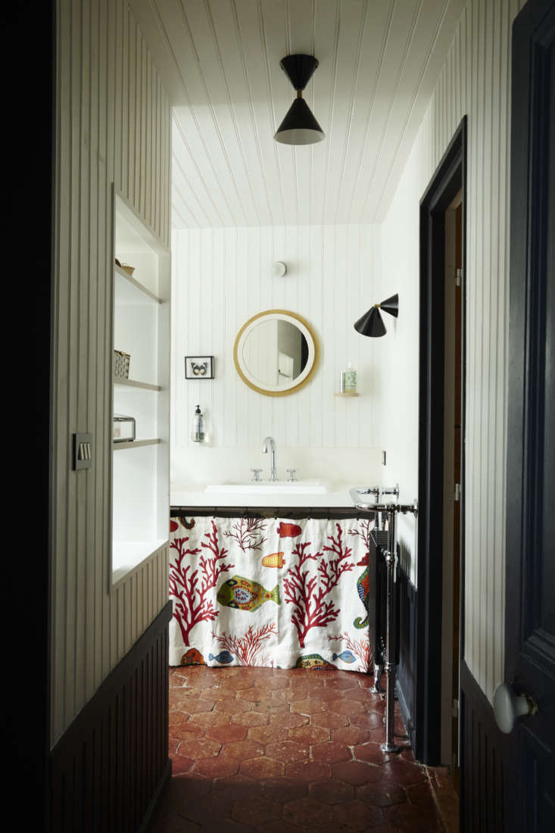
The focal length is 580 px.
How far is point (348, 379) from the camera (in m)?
3.875
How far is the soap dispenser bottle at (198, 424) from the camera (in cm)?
401.2
